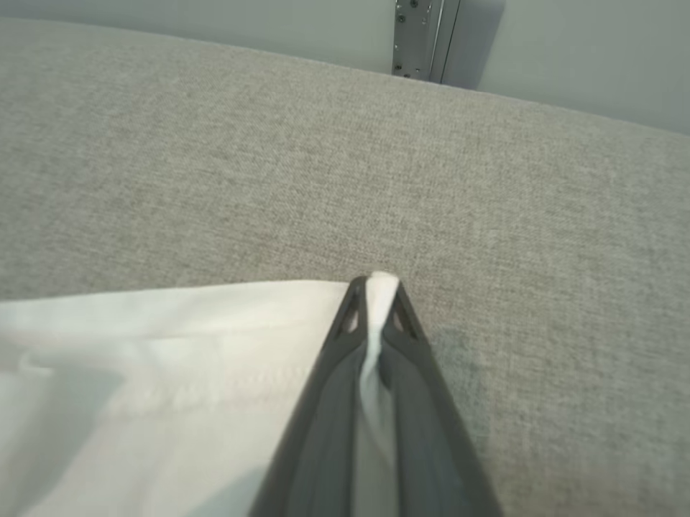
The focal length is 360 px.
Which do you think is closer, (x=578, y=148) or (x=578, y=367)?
(x=578, y=367)

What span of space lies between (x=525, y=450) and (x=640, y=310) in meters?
0.055

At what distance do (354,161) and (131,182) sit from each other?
73mm

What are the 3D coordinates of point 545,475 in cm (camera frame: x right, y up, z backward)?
(4.9, -5.3, -8.3)

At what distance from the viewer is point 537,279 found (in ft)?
0.338

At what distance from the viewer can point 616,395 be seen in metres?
0.090

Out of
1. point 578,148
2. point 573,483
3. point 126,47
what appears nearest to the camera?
point 573,483

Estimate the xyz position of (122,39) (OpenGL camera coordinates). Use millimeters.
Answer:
(-100, 98, -158)

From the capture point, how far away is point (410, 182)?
118 millimetres

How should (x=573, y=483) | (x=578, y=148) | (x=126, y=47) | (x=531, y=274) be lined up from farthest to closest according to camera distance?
(x=126, y=47) > (x=578, y=148) > (x=531, y=274) > (x=573, y=483)

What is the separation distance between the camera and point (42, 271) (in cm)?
10.4

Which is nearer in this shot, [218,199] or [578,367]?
[578,367]

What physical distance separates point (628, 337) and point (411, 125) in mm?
99

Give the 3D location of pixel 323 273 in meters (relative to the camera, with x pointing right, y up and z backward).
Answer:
(-0.006, -0.005, -0.103)

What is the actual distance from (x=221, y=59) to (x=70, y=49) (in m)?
0.067

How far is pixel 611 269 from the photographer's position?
105 mm

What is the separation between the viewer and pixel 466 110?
13.8 cm

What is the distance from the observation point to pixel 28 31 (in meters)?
0.161

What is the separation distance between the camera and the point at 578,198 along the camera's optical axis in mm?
117

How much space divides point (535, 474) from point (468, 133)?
0.363ft

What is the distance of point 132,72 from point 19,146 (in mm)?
50

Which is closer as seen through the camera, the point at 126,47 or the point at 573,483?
the point at 573,483

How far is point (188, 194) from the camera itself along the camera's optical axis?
4.49 inches
